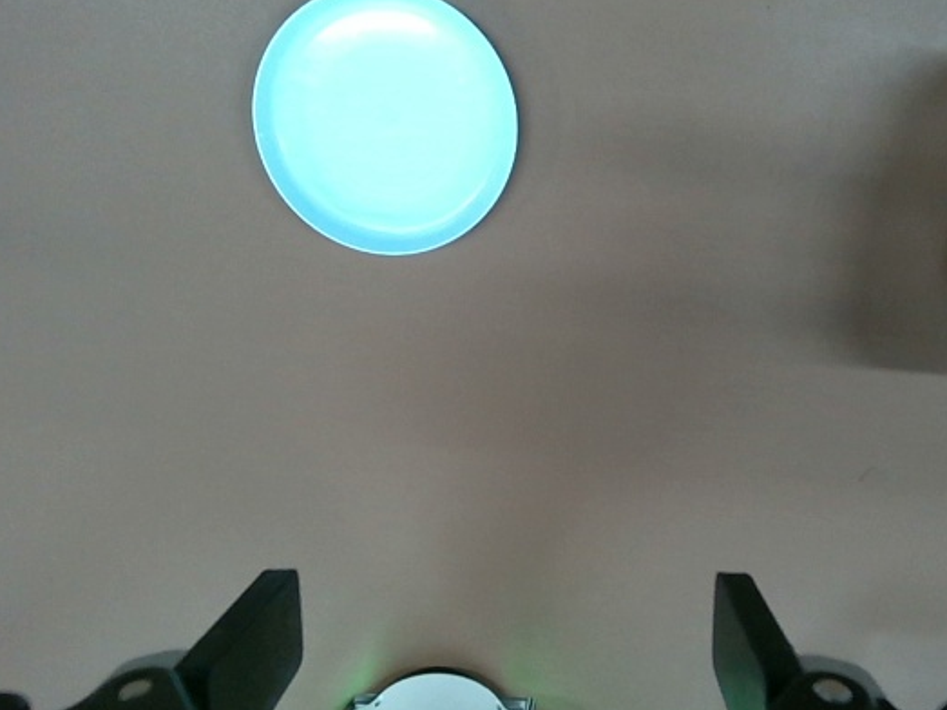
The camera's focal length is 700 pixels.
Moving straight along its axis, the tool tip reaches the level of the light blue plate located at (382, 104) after 35.7 cm.
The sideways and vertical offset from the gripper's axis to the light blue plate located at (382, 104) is 11.1 cm left and 20.6 cm up.
